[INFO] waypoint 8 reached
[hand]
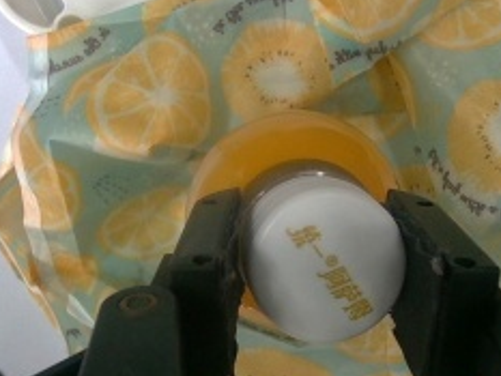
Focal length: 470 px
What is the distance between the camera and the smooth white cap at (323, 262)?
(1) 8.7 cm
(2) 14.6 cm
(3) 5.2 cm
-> (1)
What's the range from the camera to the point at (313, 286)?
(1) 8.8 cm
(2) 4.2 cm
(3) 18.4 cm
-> (1)
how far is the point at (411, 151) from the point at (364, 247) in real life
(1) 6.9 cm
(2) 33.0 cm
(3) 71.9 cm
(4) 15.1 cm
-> (4)
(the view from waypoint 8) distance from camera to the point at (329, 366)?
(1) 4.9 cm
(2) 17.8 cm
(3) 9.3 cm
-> (2)
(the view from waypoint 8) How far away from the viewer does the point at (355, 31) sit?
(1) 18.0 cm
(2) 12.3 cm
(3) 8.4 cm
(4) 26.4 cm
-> (1)
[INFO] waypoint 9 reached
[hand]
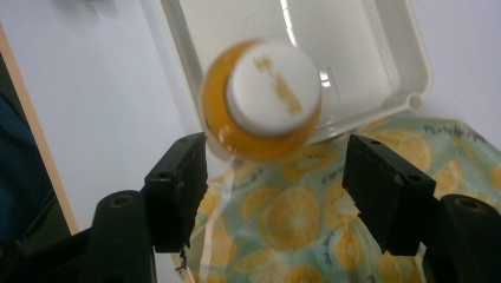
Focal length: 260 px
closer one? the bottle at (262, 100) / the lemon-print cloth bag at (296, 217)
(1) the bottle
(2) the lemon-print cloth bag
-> (1)
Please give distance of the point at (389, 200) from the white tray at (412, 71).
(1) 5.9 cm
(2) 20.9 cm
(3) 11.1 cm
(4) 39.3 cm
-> (2)
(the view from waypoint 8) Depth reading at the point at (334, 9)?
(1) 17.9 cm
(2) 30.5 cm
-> (1)
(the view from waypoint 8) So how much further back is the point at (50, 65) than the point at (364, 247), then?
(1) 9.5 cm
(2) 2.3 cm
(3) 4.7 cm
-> (1)
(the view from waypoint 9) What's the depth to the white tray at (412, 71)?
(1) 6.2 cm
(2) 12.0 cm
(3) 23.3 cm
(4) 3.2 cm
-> (3)
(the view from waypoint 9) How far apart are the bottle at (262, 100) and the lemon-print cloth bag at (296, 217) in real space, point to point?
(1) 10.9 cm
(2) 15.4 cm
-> (1)
